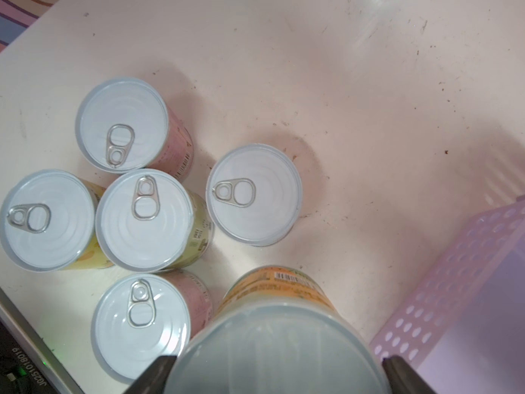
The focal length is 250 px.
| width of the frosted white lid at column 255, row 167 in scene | 0.075 m |
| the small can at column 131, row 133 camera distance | 0.202 m |
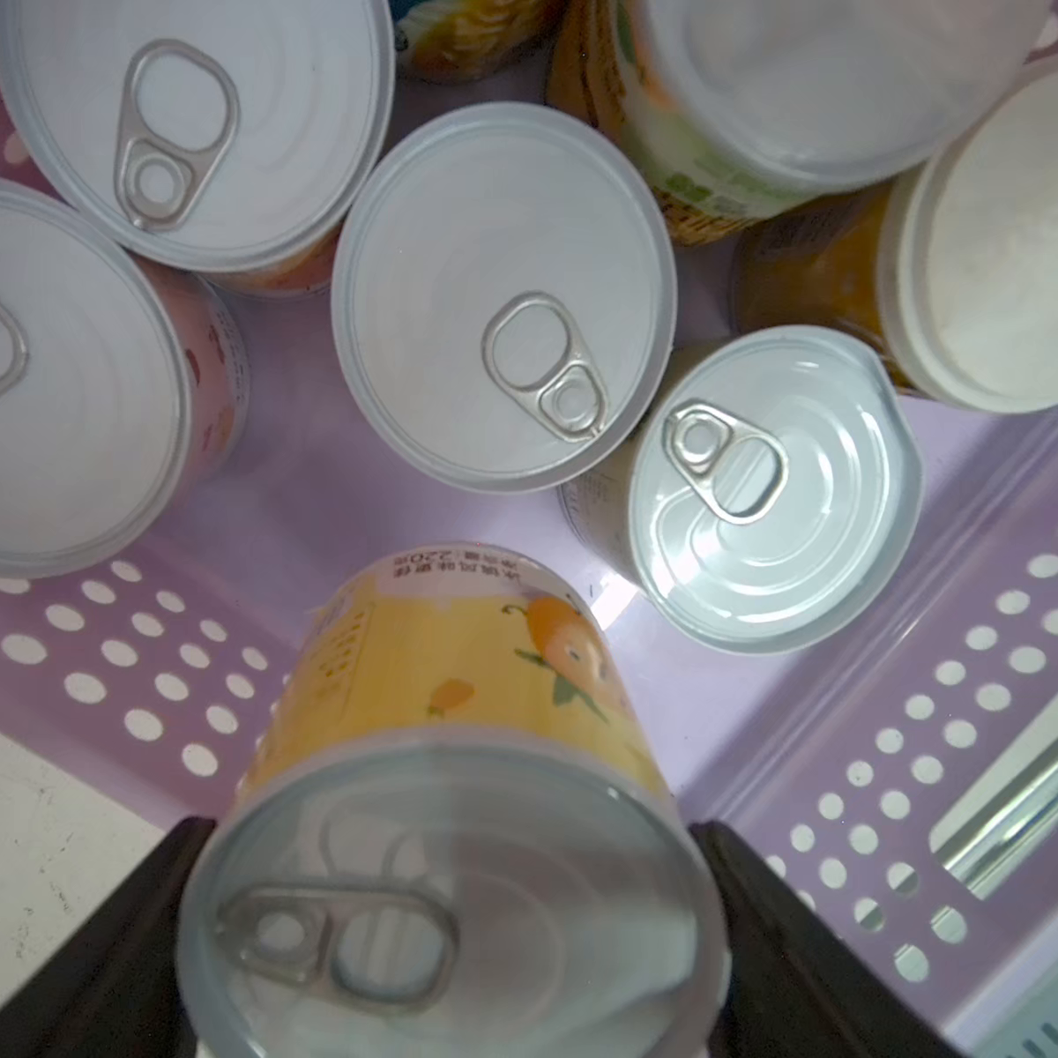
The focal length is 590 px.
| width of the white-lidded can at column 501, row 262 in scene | 0.076 m |
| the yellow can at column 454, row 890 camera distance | 0.080 m |
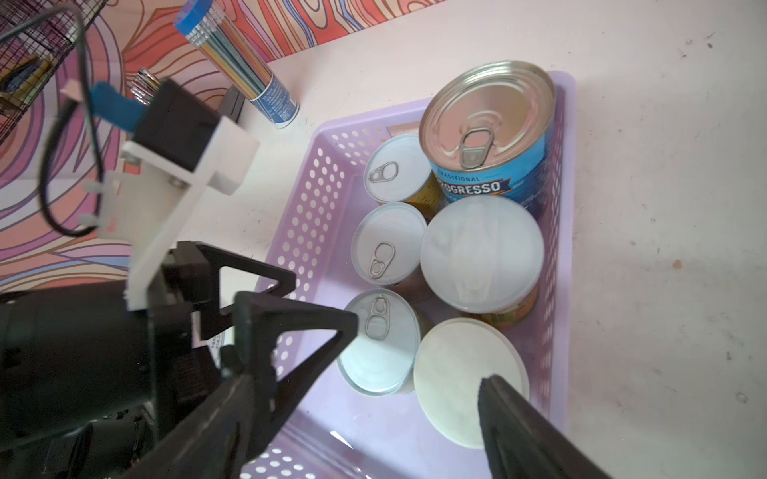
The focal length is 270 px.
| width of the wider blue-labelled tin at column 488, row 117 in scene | 0.086 m |
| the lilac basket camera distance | 0.255 m |
